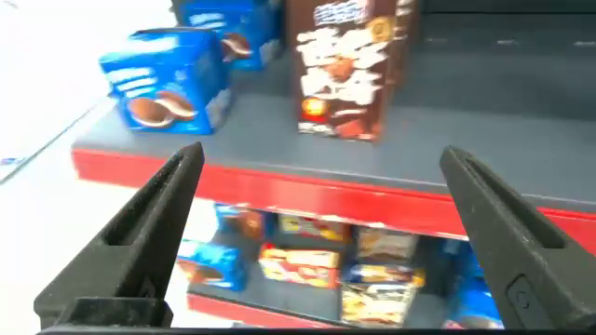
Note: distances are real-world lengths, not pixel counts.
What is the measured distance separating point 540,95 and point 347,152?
24.9cm

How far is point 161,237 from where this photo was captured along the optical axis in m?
0.09

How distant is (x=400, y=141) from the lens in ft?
1.03

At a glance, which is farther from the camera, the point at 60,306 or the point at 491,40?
the point at 491,40

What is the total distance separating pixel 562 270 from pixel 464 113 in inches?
12.20

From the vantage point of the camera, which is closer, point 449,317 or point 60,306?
point 60,306

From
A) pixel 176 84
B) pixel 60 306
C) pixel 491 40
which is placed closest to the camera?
pixel 60 306

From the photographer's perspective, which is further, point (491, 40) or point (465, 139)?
point (491, 40)

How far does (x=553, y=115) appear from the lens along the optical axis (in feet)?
1.07

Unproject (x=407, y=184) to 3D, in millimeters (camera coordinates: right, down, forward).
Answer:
(100, 10, 276)

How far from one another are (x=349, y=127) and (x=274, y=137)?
0.265 ft

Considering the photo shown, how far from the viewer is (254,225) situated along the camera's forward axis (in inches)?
25.12

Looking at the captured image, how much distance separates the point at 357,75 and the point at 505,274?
0.23 meters

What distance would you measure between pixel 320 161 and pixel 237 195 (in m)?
0.09

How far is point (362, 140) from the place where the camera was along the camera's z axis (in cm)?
31.6

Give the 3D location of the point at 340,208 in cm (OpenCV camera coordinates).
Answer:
(4.2, 3.5, 29.5)

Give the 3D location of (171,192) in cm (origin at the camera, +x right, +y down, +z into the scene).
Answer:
(-3.8, 0.6, 9.3)

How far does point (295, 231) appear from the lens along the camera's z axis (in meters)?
0.67

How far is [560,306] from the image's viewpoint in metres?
0.07

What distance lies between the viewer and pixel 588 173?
270 mm

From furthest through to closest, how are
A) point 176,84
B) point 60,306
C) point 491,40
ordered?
point 491,40, point 176,84, point 60,306

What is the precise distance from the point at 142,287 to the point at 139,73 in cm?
27.8

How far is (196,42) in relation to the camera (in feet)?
1.00
